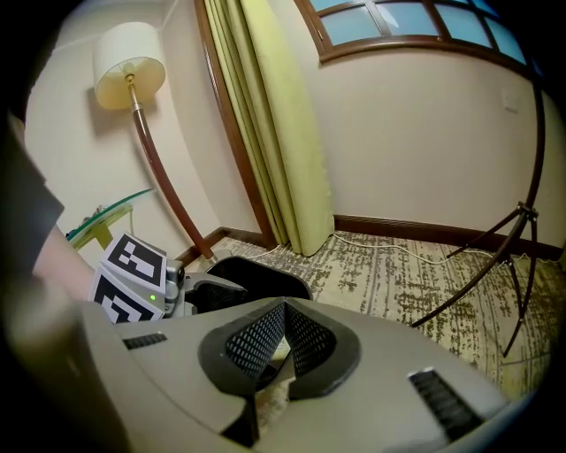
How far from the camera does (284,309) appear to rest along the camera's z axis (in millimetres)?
95

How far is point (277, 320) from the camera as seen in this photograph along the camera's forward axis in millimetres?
87

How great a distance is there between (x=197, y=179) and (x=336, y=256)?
3.705 feet

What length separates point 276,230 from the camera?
2.619 feet

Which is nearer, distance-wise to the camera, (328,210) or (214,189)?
(328,210)

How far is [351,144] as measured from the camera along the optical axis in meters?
0.522

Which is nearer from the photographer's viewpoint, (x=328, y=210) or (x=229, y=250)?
(x=328, y=210)

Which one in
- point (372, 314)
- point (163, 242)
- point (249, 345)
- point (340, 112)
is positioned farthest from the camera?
point (163, 242)

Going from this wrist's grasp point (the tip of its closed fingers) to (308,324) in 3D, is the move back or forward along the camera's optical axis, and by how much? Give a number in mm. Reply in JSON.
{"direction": "back", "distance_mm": 35}

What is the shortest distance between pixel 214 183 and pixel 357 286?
101.4 centimetres

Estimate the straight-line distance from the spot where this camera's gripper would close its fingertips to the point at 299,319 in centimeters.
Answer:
3.3

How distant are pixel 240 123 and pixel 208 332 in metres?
0.700

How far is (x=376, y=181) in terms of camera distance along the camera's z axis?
0.553 metres

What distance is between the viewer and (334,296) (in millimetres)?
476

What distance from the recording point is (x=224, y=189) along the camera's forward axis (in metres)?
0.804

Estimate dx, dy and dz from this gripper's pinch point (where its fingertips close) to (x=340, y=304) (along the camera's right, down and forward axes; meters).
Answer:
(0.216, 0.232, 0.335)

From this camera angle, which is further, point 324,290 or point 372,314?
point 324,290

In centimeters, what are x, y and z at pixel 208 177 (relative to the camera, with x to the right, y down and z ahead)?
(-53.6, -36.4, 83.0)

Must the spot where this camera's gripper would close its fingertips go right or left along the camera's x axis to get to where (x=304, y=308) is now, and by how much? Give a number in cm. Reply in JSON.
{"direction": "right", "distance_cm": 2.1}

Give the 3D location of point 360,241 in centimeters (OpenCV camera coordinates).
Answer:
(41.7, 7.1, 67.5)

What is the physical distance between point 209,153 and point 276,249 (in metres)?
0.730

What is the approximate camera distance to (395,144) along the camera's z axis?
0.414m

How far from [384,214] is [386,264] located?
0.272m

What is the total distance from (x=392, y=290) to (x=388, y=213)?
0.393 m

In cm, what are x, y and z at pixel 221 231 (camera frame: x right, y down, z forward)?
(-57.1, 2.0, 114.4)

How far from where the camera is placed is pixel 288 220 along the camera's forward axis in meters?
0.627

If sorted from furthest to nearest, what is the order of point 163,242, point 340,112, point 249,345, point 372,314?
point 163,242, point 340,112, point 372,314, point 249,345
